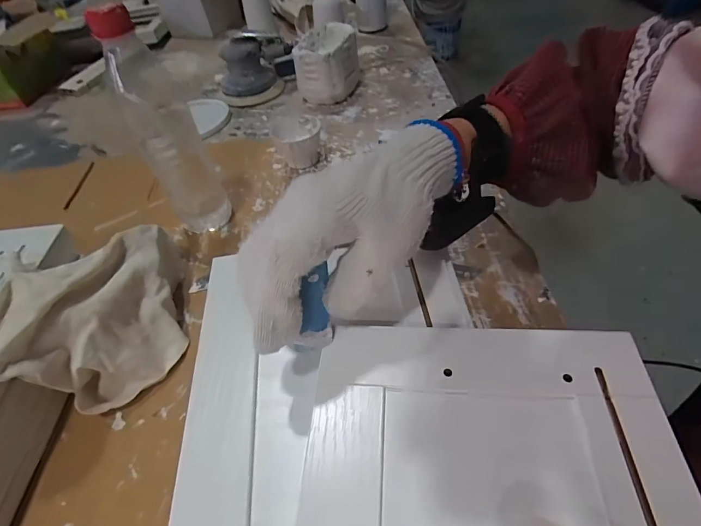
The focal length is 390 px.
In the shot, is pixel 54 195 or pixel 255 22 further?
pixel 255 22

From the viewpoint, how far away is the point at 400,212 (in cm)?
19.8

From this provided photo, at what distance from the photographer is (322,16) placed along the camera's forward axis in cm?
74.6

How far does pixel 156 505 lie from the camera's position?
271 mm

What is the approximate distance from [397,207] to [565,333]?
4.99 inches

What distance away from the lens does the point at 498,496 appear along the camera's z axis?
0.182 metres

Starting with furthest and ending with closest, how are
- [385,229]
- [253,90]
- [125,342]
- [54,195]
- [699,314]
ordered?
1. [699,314]
2. [253,90]
3. [54,195]
4. [125,342]
5. [385,229]

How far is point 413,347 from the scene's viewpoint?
23.2cm

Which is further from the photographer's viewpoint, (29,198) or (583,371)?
(29,198)

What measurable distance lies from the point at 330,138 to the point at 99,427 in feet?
1.410

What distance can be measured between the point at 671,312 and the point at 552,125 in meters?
1.239

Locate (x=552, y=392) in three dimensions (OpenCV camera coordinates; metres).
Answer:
(0.108, 0.069, 0.208)

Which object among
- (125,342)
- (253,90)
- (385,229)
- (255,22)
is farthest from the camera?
(255,22)

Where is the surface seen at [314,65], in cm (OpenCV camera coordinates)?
(-5.4, -29.4, 57.9)

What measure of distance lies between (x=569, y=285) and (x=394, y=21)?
0.898 metres

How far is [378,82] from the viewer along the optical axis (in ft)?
2.195

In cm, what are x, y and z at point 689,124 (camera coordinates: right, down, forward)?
(18.6, -7.6, 21.4)

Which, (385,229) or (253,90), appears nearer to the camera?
(385,229)

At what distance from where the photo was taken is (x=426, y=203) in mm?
207

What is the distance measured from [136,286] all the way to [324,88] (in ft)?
1.411

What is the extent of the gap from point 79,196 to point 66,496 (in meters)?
0.418

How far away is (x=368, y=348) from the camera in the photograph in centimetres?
23.3

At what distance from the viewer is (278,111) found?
25.29 inches
